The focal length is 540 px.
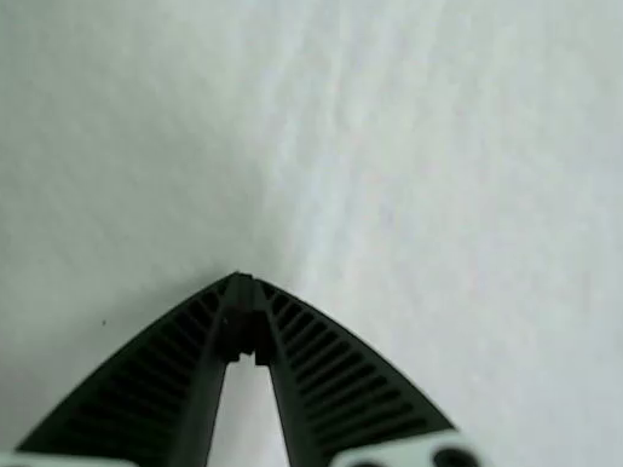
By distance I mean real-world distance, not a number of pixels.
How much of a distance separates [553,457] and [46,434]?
11.3 cm

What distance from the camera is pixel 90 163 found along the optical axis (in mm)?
127

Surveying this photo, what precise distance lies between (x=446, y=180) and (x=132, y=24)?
80mm

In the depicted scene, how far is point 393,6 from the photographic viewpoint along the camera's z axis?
119 millimetres

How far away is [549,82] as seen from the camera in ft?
0.397

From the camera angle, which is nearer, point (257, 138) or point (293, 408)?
point (293, 408)

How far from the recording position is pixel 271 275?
0.130 m

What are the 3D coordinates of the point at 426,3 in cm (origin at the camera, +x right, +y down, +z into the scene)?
(2.5, -5.0, 11.9)

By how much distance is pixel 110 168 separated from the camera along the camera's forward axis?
0.127 metres

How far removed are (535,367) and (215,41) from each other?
0.105m

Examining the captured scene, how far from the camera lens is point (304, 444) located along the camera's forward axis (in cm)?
8.2

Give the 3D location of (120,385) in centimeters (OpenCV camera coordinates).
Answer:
(-3.2, 2.5, 9.0)

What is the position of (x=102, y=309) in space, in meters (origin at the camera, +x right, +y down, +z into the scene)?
(-0.051, 0.018, 0.132)

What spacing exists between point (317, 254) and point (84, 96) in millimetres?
66

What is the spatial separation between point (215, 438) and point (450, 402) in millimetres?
57

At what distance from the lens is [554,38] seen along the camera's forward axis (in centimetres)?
11.9

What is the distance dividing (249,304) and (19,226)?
61 mm

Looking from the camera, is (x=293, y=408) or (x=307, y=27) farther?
(x=307, y=27)

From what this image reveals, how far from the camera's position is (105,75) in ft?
0.405

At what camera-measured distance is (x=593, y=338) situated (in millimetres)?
130
